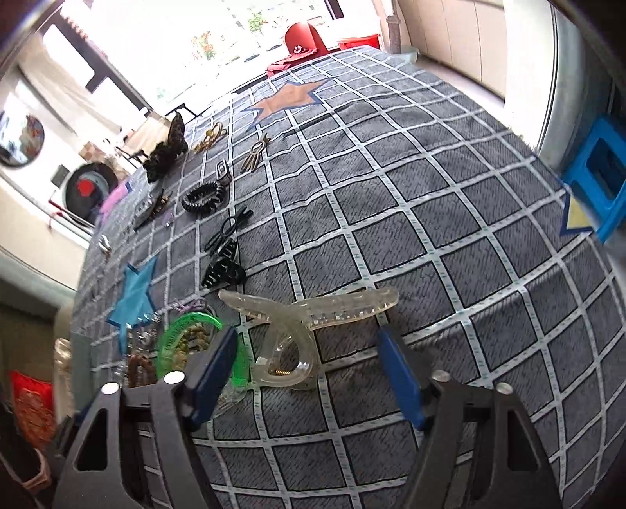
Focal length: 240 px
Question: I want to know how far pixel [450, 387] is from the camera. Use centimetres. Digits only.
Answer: 6.3

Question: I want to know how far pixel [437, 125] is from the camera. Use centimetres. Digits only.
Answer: 16.7

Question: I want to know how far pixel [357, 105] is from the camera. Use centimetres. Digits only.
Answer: 21.5

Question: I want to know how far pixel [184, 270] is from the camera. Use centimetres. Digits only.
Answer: 20.3

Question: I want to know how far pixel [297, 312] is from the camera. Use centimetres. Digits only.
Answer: 11.6

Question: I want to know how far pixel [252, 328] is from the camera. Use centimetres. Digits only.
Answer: 15.1

